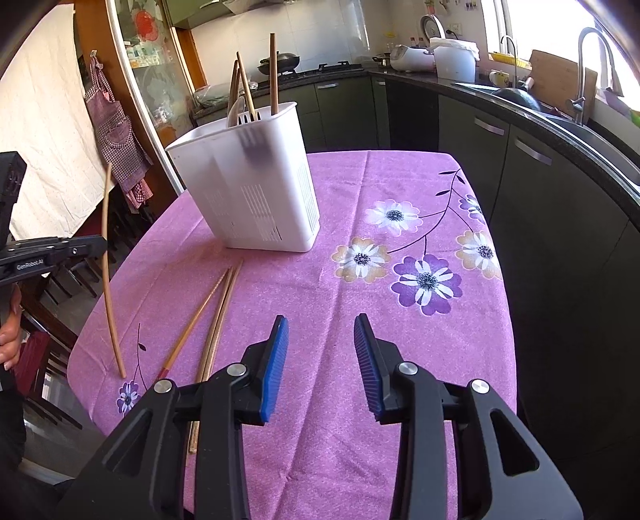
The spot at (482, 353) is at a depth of 0.164 m.
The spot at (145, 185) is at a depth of 1.149 m.
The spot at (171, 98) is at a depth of 1.126 m.
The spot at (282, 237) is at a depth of 0.271 m.
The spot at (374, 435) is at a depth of 0.145 m.
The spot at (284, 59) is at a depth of 1.308 m.
